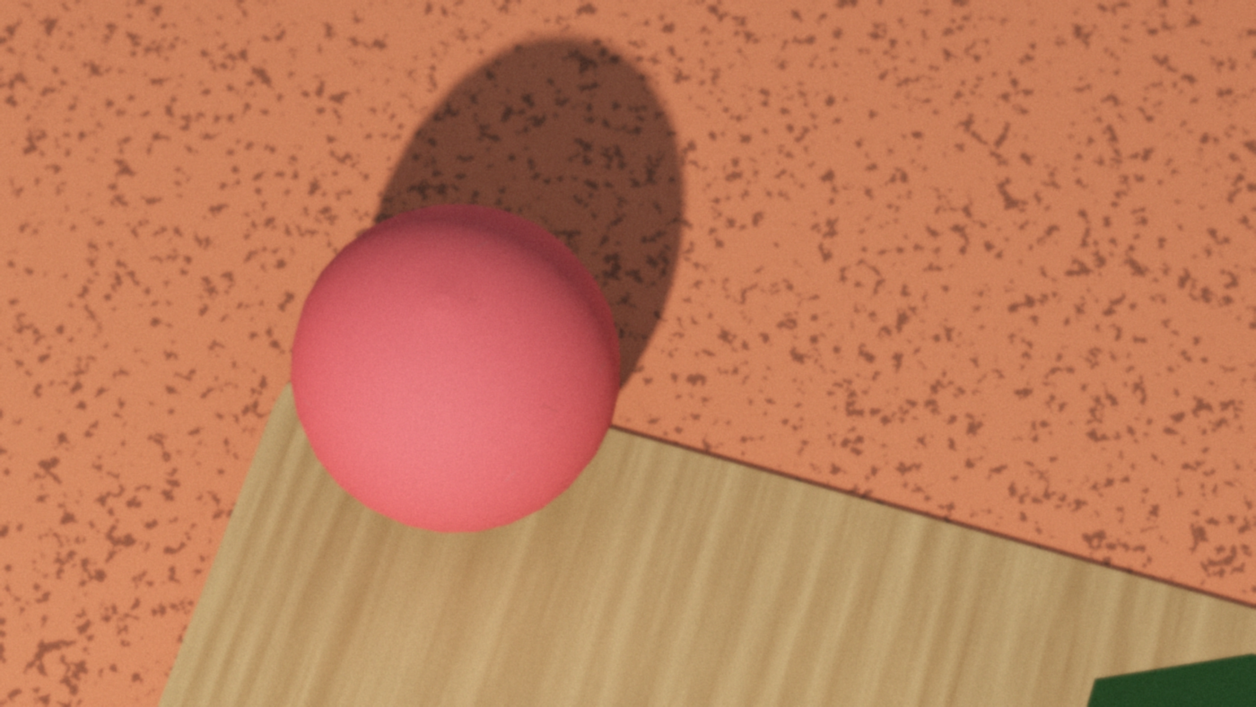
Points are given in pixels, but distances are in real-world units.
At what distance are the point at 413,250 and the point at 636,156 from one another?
3.16 inches

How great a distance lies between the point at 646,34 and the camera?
460 mm

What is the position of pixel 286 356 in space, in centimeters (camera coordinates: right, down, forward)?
(-6.4, 0.1, 43.5)

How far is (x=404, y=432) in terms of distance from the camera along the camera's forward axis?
0.376 meters

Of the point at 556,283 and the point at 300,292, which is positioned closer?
the point at 556,283

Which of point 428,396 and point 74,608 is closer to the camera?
point 428,396

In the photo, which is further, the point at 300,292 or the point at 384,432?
the point at 300,292

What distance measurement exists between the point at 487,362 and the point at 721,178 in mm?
91

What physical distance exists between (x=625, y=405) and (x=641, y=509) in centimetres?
2.1

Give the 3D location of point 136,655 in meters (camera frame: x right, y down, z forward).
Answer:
(-0.088, 0.054, 0.414)

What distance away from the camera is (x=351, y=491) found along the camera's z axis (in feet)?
1.292

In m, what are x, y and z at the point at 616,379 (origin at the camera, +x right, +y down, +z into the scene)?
(-0.002, 0.004, 0.396)

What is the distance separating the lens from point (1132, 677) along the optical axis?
19.9cm

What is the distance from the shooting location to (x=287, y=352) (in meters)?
0.435

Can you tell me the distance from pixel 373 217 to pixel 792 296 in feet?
0.268

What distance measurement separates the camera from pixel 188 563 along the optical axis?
42.0 centimetres

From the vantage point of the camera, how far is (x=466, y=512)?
1.268 ft

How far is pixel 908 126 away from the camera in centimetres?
45.1

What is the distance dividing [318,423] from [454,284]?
0.111 ft

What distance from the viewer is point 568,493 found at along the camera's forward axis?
1.385 feet

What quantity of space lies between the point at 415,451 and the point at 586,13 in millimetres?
122
